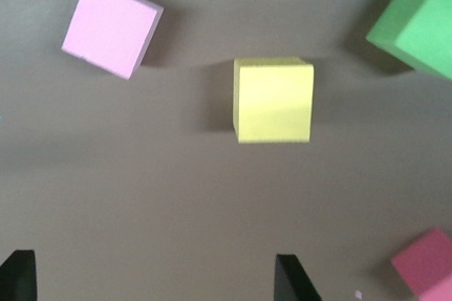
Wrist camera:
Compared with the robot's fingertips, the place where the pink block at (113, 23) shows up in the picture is higher.
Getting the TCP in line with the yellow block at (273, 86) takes 8.4cm to the right and 7.4cm up.
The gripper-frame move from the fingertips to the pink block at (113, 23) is 4.3cm to the left, 12.4cm up and 16.7cm forward.
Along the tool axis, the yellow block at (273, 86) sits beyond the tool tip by 17.4cm.
